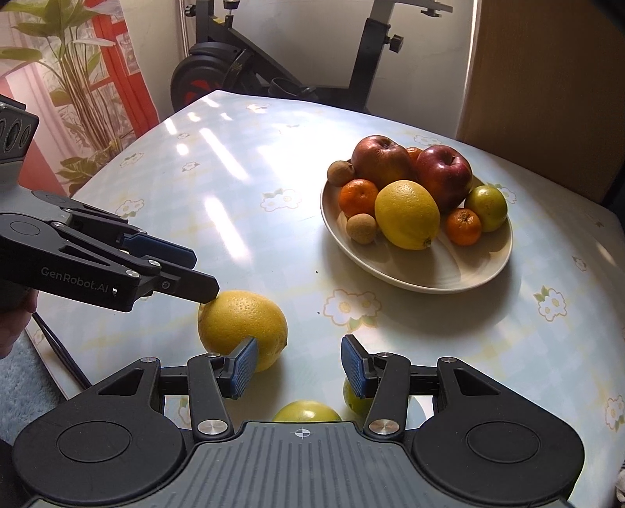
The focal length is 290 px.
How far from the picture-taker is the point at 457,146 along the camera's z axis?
362 mm

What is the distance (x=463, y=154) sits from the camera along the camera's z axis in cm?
34.9

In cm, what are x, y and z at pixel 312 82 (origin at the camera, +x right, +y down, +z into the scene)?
(4.8, -74.7, 96.4)

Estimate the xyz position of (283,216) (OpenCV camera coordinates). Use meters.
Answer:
(-0.017, -0.058, 0.292)

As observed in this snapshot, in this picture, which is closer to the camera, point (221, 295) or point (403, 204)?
point (221, 295)

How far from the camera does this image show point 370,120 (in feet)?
1.38

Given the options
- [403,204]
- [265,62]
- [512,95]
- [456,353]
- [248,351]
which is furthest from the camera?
[265,62]

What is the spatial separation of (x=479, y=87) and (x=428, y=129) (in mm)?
707

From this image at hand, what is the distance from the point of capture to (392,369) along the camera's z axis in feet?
0.28

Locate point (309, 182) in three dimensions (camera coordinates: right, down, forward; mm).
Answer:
(10, -104, 321)

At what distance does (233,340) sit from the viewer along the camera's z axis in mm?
144

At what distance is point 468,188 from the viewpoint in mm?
237

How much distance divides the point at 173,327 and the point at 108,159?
0.73 meters

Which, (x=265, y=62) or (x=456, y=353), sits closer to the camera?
(x=456, y=353)

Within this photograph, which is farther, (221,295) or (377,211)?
(377,211)

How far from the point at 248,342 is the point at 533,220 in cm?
35.2

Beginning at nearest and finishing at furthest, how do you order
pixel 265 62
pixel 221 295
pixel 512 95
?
pixel 221 295
pixel 512 95
pixel 265 62

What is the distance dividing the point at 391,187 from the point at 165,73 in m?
1.28

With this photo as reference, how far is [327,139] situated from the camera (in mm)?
381

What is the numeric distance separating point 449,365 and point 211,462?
74 millimetres

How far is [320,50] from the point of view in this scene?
2.783ft

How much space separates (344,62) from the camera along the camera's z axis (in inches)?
33.47

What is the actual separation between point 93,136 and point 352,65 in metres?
0.88
